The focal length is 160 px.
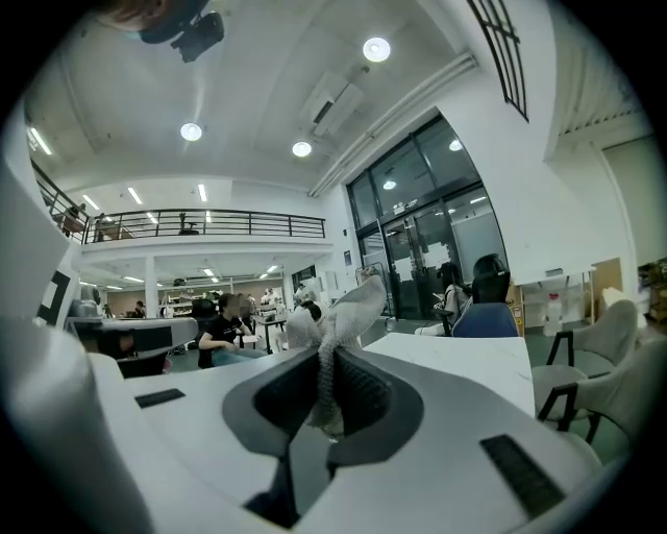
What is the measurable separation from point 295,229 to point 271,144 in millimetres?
2790

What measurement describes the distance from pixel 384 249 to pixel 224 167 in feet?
17.19

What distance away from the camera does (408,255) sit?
134.79 inches

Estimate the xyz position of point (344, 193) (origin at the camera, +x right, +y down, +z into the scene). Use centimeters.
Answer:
(48.0, -246.7, 476.5)

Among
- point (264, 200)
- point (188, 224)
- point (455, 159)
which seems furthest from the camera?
point (264, 200)

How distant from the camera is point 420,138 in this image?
277.2 centimetres

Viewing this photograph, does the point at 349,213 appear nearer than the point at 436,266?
No

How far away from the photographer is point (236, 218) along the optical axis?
12.920 feet

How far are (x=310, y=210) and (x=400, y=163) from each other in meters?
3.27

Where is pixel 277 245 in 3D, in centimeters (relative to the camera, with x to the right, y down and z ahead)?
(-145.9, -68.1, 427.3)

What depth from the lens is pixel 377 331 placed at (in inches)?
126.62

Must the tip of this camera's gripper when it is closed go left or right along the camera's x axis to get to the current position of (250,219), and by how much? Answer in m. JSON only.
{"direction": "left", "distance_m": 2.254}

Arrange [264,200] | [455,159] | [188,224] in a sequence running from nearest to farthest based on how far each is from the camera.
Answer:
[455,159] → [188,224] → [264,200]

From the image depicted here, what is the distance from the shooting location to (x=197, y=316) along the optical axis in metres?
1.43

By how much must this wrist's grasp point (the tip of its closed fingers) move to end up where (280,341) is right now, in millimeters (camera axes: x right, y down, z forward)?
(-760, 1079, 2189)

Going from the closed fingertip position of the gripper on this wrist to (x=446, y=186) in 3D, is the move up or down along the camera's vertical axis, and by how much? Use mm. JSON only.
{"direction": "up", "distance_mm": 1720}

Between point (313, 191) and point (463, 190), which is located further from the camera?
point (313, 191)

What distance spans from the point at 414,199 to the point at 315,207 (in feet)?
11.38

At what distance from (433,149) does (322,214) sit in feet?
13.08

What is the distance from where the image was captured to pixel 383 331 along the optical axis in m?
3.13

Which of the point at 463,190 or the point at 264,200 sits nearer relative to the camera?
the point at 463,190

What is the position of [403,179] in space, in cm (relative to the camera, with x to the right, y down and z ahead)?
(182.5, -221.1, 334.2)

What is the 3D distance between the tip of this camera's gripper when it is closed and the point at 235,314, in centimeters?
177.9

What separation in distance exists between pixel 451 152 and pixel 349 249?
3.50 meters

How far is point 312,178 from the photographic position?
210.17 inches

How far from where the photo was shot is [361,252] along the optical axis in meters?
4.60

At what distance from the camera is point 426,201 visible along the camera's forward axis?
288.3cm
